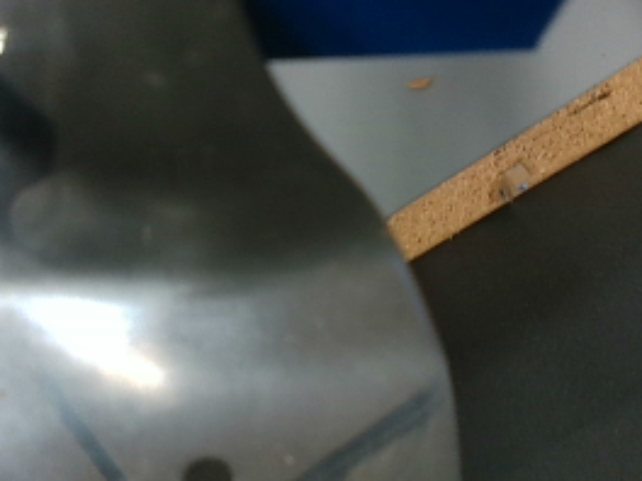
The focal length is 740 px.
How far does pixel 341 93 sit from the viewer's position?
0.192 m

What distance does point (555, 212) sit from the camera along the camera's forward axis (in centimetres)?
42.8

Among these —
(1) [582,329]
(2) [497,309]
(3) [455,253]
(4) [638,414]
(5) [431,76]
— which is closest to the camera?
(5) [431,76]

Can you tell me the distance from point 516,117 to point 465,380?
201 mm

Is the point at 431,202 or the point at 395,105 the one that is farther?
the point at 431,202

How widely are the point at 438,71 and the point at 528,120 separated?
0.095ft

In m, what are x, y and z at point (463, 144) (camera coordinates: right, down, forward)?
(0.038, -0.026, 0.200)

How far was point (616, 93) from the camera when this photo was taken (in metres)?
0.445

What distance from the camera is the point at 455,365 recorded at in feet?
1.249

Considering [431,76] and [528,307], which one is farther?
[528,307]

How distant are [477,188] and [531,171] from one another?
0.113 feet

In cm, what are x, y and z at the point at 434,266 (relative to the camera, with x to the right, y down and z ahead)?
(7.0, 1.6, 45.7)

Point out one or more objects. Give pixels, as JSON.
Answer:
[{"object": "grey spatula", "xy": [188, 285]}]

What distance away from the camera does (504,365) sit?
0.363m

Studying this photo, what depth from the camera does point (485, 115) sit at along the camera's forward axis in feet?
0.646

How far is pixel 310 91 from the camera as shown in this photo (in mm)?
191

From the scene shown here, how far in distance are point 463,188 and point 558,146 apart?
0.206ft

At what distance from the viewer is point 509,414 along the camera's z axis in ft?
1.117
